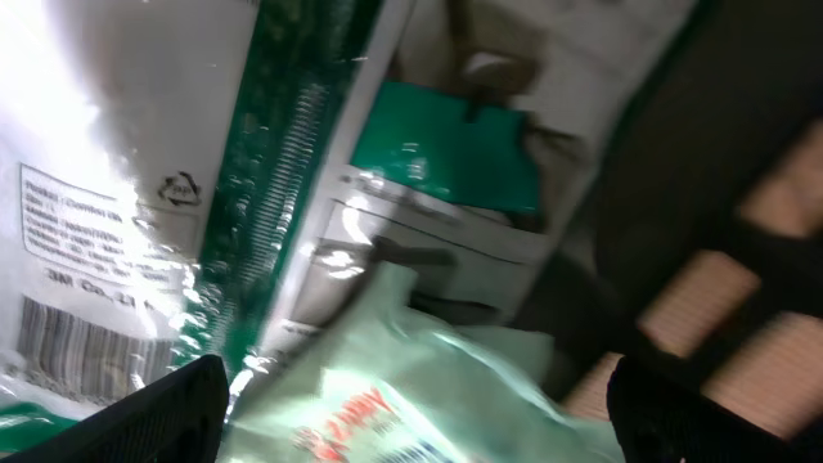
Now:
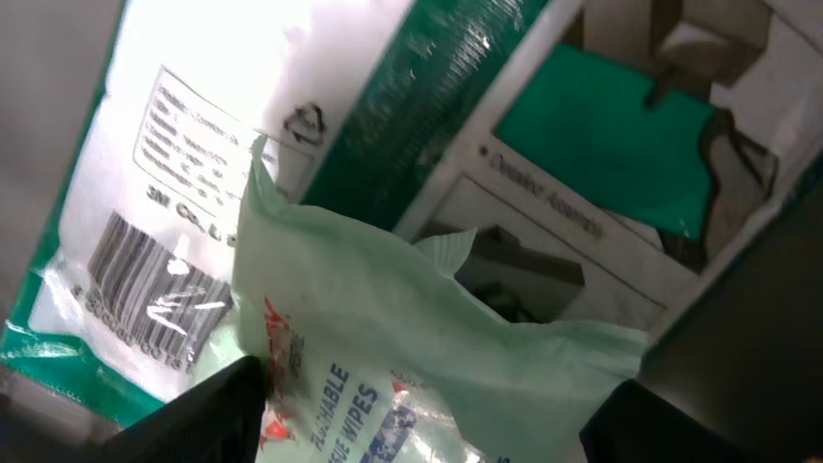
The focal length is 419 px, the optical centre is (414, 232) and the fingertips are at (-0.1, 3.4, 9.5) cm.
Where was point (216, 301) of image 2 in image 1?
[149, 352]
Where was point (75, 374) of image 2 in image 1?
[38, 434]
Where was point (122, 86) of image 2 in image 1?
out of view
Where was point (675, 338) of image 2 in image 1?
[541, 285]
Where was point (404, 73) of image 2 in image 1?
[257, 128]
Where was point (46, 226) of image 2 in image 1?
out of view
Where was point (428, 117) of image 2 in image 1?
[290, 160]
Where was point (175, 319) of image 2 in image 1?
[118, 374]
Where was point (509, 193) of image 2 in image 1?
[377, 207]
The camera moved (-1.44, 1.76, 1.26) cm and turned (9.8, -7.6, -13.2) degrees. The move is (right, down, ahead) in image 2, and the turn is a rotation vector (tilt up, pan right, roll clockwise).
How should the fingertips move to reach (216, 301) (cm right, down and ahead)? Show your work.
Same point in image 1: (149, 352)
Lens distortion: small
Without the rotation = (149, 352) rotated by (-9.8, 7.6, 13.2) degrees = (183, 363)
Parallax in y = 363 − 301 = 62 px
Pixels from centre = 363 − 232 = 131 px
Depth = (focal length × move down − pixels from centre × move ahead) / parallax = (419 × 1.76 − 131 × 1.26) / 62 = (737.44 − 165.06) / 62 = 572.38 / 62 = 9.2 cm
Right of the camera = (x − centre x) × depth / focal length = (216 − 414) × 9.2 / 419 = -4.3 cm
Down from the camera = (y − centre y) × depth / focal length = (301 − 232) × 9.2 / 419 = 1.5 cm
Offset = (right, down, depth) − fingertips = (-4.3, 1.5, 9.2) − (-0.1, 3.4, 9.5) = (-4.2, -1.9, -0.3) cm
Would closing now pinch that exact spot? maybe
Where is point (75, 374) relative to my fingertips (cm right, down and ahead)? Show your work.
Same point in image 1: (38, 434)
Lens distortion: small
Without the rotation = (38, 434) rotated by (-9.8, 7.6, 13.2) degrees = (63, 415)
Parallax in y = 415 − 374 = 41 px
Pixels from centre = 415 − 232 = 183 px
Depth = (focal length × move down − pixels from centre × move ahead) / parallax = (419 × 1.76 − 183 × 1.26) / 41 = (737.44 − 230.58) / 41 = 506.86 / 41 = 12.4 cm
Right of the camera ≈ -10.2 cm
Down from the camera ≈ 4.2 cm
Offset = (right, down, depth) − fingertips = (-10.2, 4.2, 12.4) − (-0.1, 3.4, 9.5) = (-10.1, 0.8, 2.9) cm
Would closing now pinch that exact spot? no
